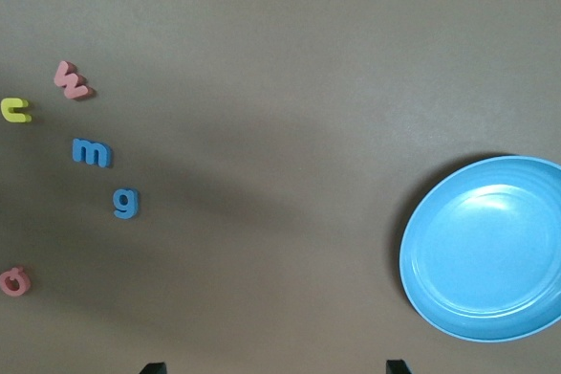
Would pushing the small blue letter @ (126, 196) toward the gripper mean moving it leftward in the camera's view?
No
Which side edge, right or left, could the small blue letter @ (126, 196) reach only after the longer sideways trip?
Right
